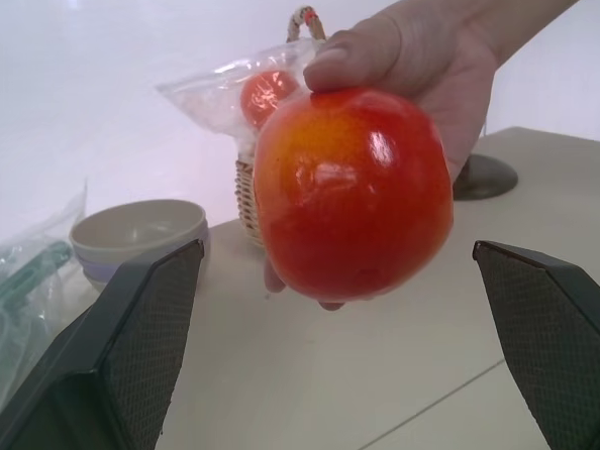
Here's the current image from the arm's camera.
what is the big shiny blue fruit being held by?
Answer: the big shiny fruit is actually red with some orange, not blue, and it's held by a hand.
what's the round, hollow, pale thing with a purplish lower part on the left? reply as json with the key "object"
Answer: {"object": "bowl"}
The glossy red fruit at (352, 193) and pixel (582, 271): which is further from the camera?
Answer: glossy red fruit at (352, 193)
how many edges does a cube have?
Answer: 12 edges
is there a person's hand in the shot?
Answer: yes, there is
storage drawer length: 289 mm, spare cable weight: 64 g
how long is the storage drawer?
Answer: 289 mm
